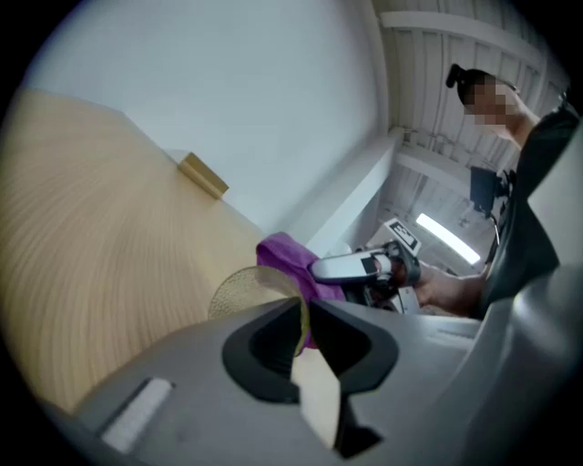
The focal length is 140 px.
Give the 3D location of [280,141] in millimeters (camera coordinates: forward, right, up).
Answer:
(737, -97, 542)

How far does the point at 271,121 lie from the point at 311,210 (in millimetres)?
770

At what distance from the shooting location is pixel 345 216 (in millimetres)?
1321

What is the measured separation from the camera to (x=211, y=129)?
0.484m

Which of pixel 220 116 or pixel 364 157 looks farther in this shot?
pixel 364 157

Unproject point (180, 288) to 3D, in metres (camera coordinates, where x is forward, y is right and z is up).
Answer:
(0.112, -0.120, -0.059)

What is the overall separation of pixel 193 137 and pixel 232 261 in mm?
610

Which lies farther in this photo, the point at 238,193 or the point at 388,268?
the point at 238,193

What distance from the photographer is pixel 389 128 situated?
1335 mm

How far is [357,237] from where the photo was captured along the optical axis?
295.2 centimetres

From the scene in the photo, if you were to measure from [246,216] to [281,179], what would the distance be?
1.120 ft

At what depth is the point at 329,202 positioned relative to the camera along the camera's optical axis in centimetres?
118.6

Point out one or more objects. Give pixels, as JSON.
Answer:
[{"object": "purple cloth", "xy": [284, 254]}, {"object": "yellowish translucent mug", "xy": [243, 288]}]

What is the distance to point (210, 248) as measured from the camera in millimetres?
226

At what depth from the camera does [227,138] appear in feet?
1.815

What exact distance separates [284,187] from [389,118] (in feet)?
5.015

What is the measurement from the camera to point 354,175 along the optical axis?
3.991ft

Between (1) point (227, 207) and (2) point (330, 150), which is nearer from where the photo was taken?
(1) point (227, 207)
